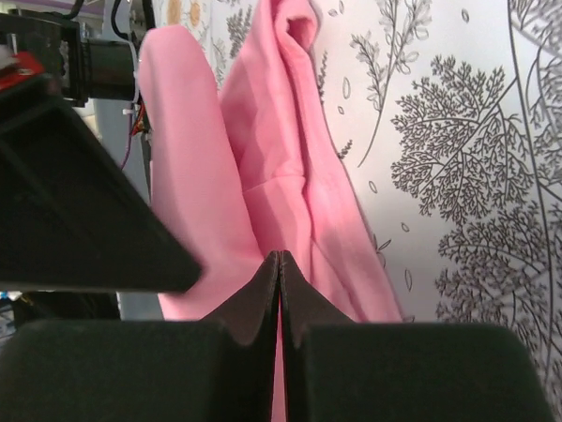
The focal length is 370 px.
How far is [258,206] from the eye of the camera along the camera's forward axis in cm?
18.4

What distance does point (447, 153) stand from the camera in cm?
11.8

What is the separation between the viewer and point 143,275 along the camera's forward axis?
133mm

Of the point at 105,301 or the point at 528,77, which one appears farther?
the point at 105,301

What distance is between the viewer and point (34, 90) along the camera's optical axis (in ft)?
0.368

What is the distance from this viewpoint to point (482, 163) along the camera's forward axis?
10.9cm

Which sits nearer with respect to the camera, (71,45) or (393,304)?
(393,304)

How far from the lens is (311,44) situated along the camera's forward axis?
171 mm

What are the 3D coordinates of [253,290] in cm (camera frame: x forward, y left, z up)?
(10.1, 0.7, -2.2)

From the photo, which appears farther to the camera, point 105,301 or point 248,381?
point 105,301

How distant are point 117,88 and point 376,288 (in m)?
0.361

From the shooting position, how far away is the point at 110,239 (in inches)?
5.10

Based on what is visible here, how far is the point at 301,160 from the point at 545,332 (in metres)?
0.111

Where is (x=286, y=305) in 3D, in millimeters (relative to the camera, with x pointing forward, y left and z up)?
(90, -1, -23)

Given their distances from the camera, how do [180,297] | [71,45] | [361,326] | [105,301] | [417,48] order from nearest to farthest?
[361,326] → [417,48] → [180,297] → [71,45] → [105,301]

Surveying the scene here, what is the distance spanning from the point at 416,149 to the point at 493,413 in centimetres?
11.0

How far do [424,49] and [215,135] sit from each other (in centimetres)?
9.2

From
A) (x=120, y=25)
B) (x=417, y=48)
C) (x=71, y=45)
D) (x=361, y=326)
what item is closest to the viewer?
(x=361, y=326)

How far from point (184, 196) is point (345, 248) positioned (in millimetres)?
72

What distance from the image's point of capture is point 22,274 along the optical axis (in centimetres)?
11.3

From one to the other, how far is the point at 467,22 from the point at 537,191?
0.054 metres

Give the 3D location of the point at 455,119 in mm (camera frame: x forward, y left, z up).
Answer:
(115, -55, 29)

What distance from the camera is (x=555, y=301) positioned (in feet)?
0.314
